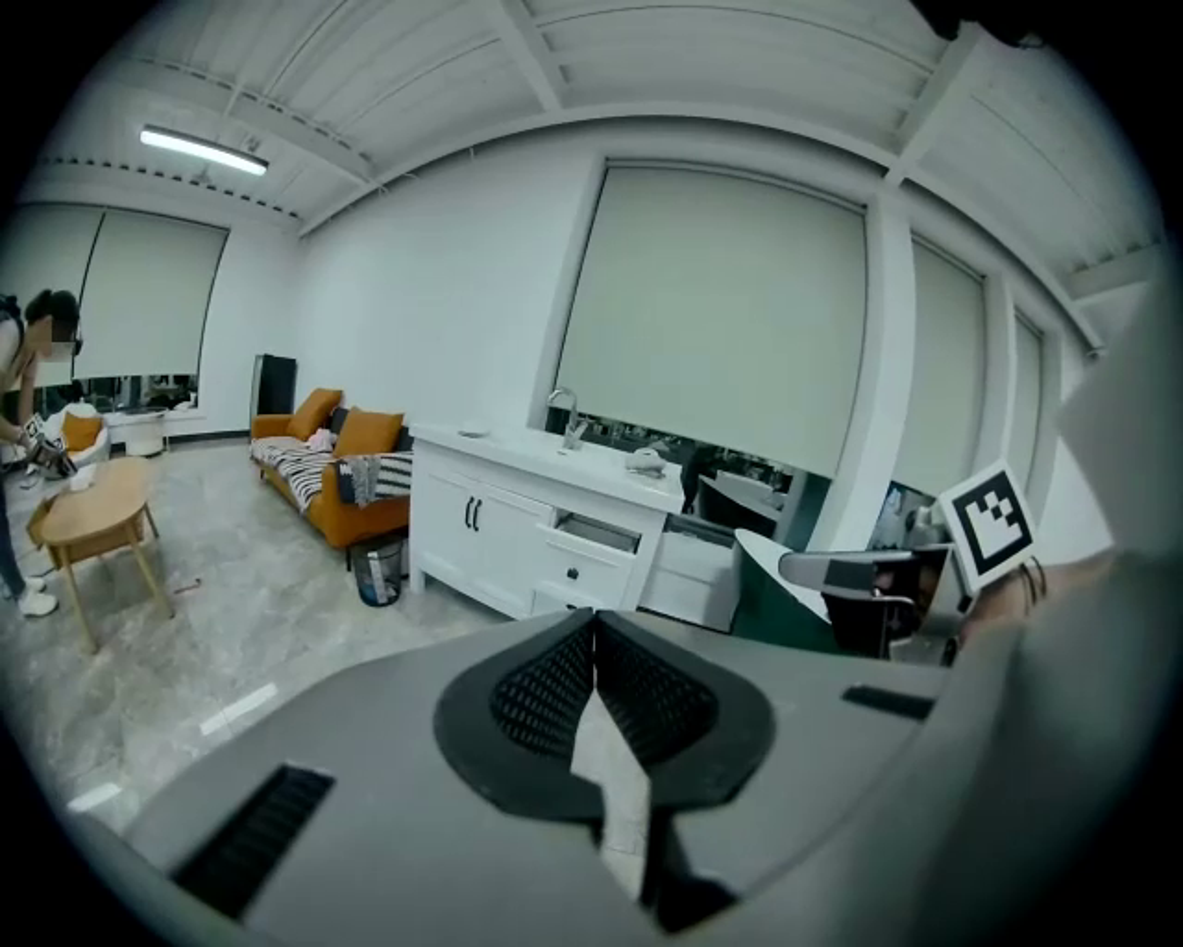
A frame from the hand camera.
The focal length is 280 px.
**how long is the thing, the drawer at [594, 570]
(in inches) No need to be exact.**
10 inches

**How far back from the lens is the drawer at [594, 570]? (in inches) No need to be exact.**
29 inches

